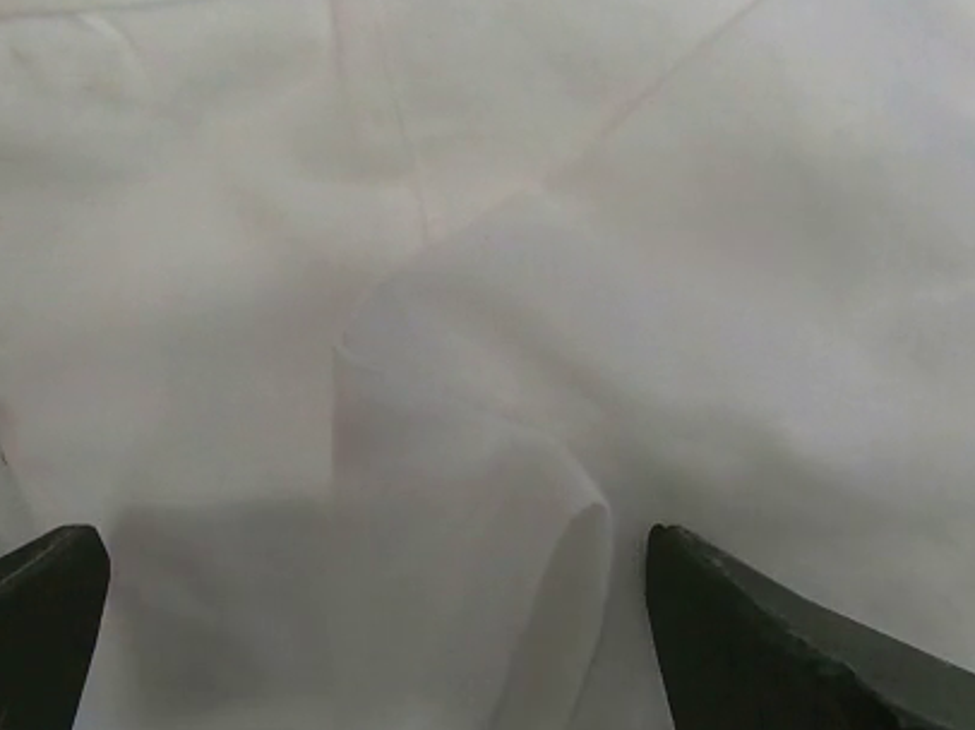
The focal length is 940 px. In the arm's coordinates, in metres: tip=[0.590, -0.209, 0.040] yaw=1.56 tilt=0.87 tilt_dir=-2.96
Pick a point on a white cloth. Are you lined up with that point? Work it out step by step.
White cloth: at (832, 310)
Where the gripper would land if it went straight down: (387, 537)
Gap right in the picture ≈ 0.071 m
Gap up in the picture ≈ 0.038 m
Picture right, in the arm's axes = (cos(yaw), sin(yaw)) = (cos(1.56), sin(1.56)) = (0.011, 1.000)
Picture up, in the arm's axes = (-sin(yaw), cos(yaw)) = (-1.000, 0.011)
Move = gap right * picture right + gap up * picture up = 0.071 * (0.011, 1.000) + 0.038 * (-1.000, 0.011) = (-0.037, 0.071) m
Target = tip + move = (0.590, -0.209) + (-0.037, 0.071) = (0.553, -0.138) m
Length of the move = sqrt((-0.037)^2 + 0.071^2) = 0.080 m
Lined up (within 0.02 m)? 0.080 >= 0.02, so no
